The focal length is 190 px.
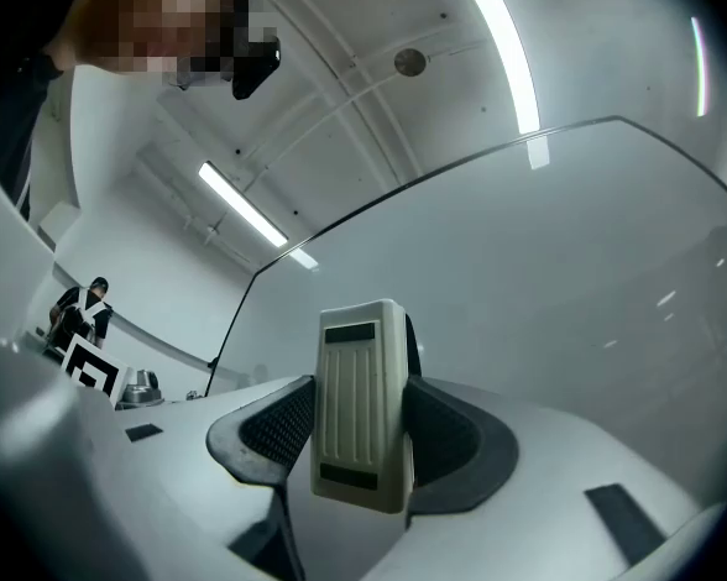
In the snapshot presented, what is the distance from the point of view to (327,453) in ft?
0.26

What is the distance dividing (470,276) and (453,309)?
5.3 cm

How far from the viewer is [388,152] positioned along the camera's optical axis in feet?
5.93

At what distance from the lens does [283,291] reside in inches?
20.17

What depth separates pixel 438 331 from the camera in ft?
0.70

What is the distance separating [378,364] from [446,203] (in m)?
0.35

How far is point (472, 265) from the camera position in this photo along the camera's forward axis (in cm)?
23.1

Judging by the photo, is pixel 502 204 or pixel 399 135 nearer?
pixel 502 204

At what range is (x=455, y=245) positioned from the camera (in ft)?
0.87

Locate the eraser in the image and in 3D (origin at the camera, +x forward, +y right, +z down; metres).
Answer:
(359, 402), at (0.084, -0.002, 0.055)

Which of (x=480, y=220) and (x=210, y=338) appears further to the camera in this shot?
(x=210, y=338)

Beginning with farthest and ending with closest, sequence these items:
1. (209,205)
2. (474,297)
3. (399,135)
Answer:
(209,205) → (399,135) → (474,297)

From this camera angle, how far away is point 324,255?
1.620ft

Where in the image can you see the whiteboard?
[566, 263]

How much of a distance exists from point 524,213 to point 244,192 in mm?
2600

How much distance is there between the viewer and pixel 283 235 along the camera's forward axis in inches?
82.57

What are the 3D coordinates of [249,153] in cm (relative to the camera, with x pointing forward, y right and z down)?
(180.3, -145.1, -170.0)

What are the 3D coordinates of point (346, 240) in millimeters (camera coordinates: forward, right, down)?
(469, -43, -129)

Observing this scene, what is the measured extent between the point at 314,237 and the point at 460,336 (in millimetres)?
548
